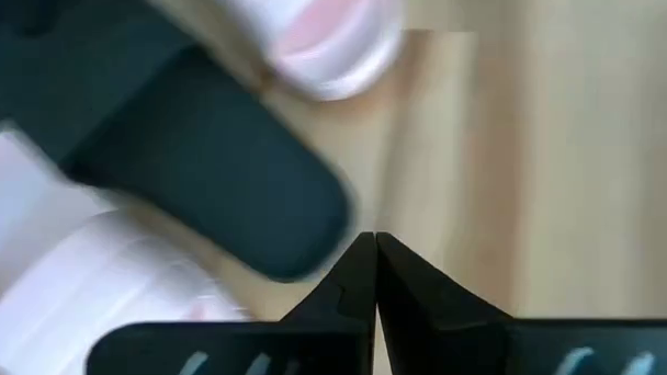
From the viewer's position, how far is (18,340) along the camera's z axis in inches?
6.99

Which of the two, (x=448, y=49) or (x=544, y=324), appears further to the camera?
(x=448, y=49)

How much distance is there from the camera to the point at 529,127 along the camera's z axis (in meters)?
0.217

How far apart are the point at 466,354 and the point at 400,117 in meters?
0.205

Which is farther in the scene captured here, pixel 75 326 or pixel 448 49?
pixel 448 49

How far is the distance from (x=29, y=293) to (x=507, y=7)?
0.331 metres

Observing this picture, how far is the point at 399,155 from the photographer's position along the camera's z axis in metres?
0.229

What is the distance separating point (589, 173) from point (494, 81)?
8.1 cm

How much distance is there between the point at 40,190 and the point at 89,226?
77mm

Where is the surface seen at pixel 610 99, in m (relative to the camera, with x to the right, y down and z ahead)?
(0.172, -0.055, 0.212)

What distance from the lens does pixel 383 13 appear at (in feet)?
0.768

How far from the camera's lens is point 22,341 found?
0.581 feet

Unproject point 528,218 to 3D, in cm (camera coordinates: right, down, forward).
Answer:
(11.4, 1.8, 20.3)

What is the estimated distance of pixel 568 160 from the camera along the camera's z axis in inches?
8.16

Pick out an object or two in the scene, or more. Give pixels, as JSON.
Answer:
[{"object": "black slide", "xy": [206, 175]}]

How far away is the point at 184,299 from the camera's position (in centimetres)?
19.0

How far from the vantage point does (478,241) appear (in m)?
0.205

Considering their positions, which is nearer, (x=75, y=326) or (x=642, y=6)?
(x=75, y=326)
